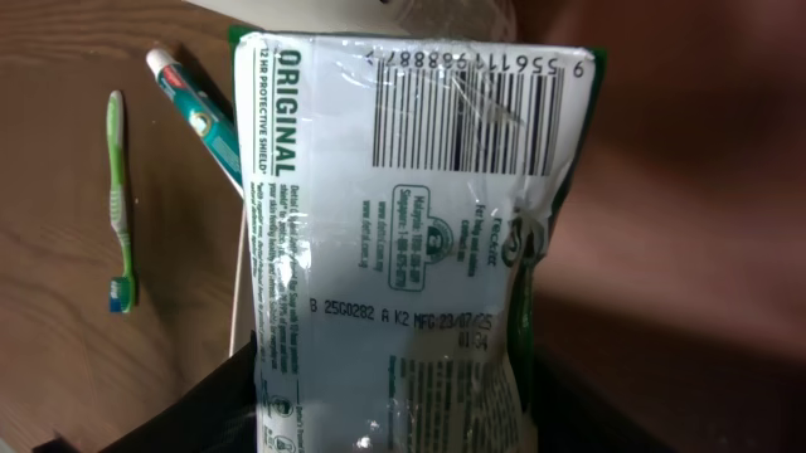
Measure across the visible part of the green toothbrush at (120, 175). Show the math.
Real size ≈ 18.3 cm
Edges: (119, 91), (123, 312)
Size in pixels = √((123 − 119)² + (312 − 91)²) = 221 px
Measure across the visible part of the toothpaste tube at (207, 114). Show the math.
Real size ≈ 2.1 cm
Edges: (191, 127), (217, 108)
Size in pixels = √((217 − 191)² + (127 − 108)²) = 32 px
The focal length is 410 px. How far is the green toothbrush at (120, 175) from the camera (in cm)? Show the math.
Distance from the camera = focal length × real size ÷ size in pixels = 410 × 18.3 ÷ 221 = 34.0 cm
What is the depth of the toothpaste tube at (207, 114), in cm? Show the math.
Distance from the camera = focal length × real size ÷ size in pixels = 410 × 2.1 ÷ 32 = 26.9 cm
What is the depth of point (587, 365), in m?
0.173
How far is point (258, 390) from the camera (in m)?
0.073
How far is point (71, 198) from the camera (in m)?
0.391
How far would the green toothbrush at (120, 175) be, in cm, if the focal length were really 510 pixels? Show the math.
Distance from the camera = focal length × real size ÷ size in pixels = 510 × 18.3 ÷ 221 = 42.2 cm
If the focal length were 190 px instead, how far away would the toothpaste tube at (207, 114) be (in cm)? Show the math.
Distance from the camera = focal length × real size ÷ size in pixels = 190 × 2.1 ÷ 32 = 12.5 cm
